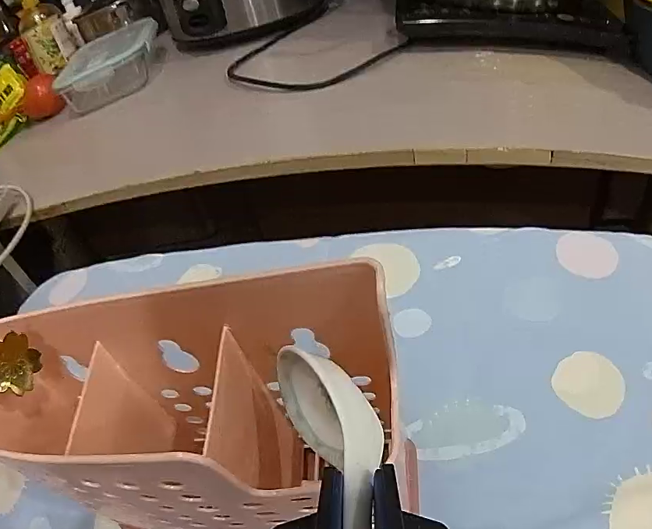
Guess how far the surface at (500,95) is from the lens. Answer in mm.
431 mm
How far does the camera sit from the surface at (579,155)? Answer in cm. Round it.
36 cm
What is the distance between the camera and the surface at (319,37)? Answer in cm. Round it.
60 cm
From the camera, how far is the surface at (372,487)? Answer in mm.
107 mm
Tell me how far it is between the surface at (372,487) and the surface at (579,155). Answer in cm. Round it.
36 cm
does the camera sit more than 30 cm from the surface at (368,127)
yes
